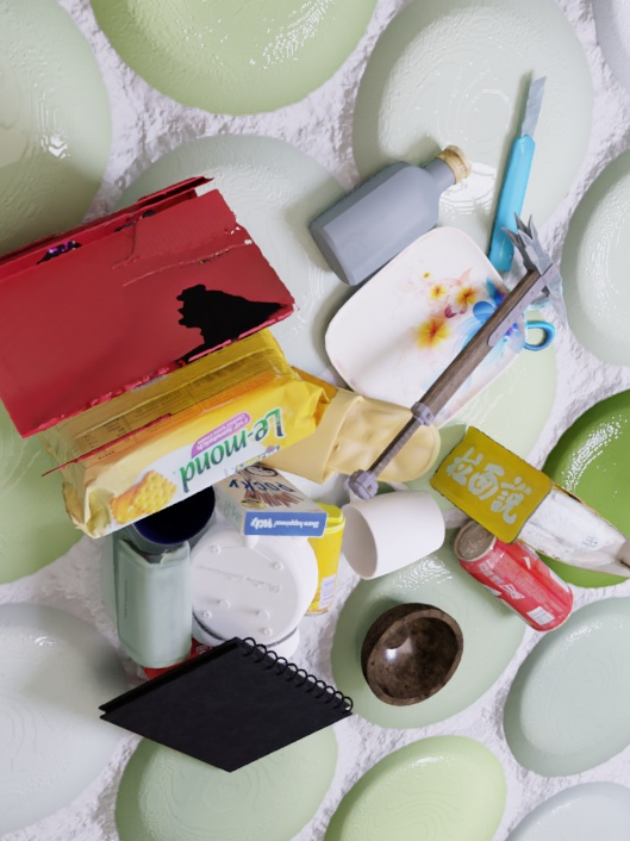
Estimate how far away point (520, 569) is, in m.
1.22
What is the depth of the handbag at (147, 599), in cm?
103.4
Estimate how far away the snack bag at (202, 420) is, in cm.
94.5
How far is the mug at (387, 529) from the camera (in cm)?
114.8
